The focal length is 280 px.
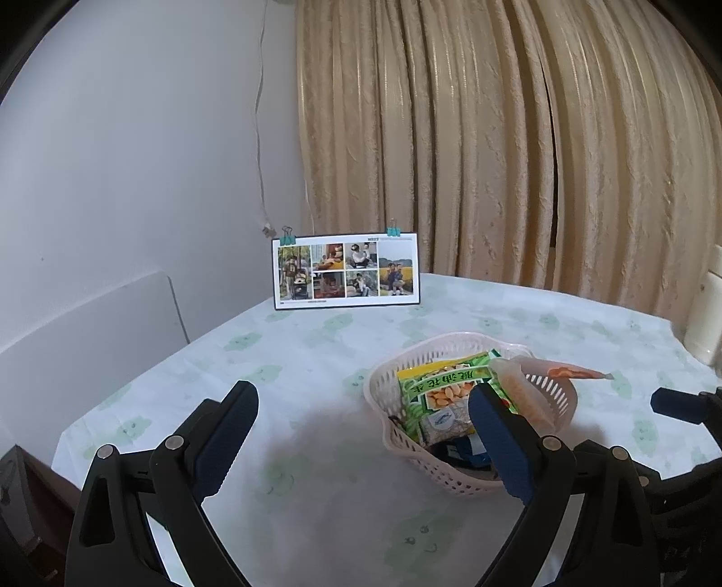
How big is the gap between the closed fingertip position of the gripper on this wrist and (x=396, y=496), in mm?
141

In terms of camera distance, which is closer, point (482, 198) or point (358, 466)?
point (358, 466)

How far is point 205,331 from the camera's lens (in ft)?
2.963

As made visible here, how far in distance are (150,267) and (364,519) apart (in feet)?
2.888

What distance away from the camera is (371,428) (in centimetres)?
26.7

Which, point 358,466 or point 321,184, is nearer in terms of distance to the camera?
point 358,466

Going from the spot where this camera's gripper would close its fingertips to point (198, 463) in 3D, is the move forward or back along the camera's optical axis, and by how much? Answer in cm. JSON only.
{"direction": "back", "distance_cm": 7.3}

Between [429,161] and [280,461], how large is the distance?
39.27 inches

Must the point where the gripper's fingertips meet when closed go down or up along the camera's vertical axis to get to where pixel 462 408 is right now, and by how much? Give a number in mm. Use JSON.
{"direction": "down", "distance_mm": 40}

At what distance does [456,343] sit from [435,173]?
0.830 metres

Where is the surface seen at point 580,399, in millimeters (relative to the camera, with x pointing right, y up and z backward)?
(280, -119, -259)

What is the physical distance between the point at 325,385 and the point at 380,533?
20.0cm

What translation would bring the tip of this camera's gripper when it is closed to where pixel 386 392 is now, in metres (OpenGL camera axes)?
(0.023, -0.044, -0.116)

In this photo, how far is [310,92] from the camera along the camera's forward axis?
0.996 meters

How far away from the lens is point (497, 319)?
0.474 meters

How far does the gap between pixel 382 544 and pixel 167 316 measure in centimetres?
89.8

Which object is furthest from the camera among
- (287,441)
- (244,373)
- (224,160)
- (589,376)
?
(224,160)

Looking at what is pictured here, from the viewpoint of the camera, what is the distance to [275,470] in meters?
0.216

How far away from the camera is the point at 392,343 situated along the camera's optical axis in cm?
42.1

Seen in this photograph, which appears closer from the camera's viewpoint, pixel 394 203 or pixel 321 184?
pixel 394 203

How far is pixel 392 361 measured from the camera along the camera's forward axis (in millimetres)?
257

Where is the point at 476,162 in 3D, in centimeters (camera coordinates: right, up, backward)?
(39.1, 48.8, -80.1)

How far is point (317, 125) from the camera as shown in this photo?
1057 millimetres

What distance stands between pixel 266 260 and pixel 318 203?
353 millimetres

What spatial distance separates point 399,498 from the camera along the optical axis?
0.189 m

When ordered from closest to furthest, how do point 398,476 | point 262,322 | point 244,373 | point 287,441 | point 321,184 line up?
point 398,476, point 287,441, point 244,373, point 262,322, point 321,184

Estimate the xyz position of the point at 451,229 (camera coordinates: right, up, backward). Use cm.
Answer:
(32.0, 27.4, -93.6)
